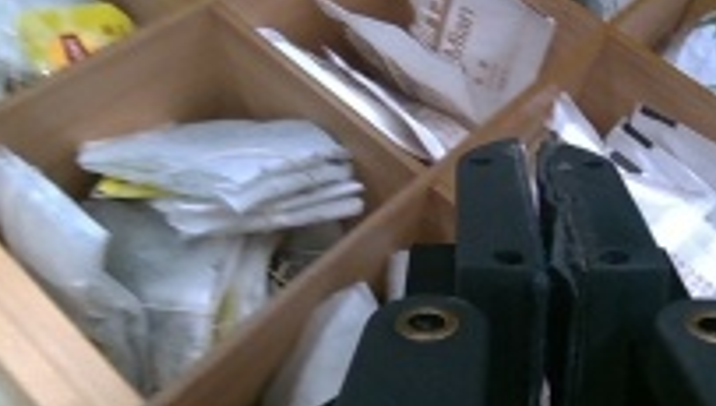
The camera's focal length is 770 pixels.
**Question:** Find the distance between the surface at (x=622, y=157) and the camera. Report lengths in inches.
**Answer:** Roughly 7 inches.

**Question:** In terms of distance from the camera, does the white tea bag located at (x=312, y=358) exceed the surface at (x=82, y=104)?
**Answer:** No.

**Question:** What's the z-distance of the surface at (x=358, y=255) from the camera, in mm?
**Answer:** Roughly 151 millimeters.

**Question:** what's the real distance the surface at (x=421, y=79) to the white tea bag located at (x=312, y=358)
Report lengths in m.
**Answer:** Roughly 0.08 meters.

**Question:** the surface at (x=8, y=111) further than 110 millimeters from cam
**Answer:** Yes.

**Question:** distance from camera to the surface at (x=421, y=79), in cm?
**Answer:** Roughly 19 centimeters.

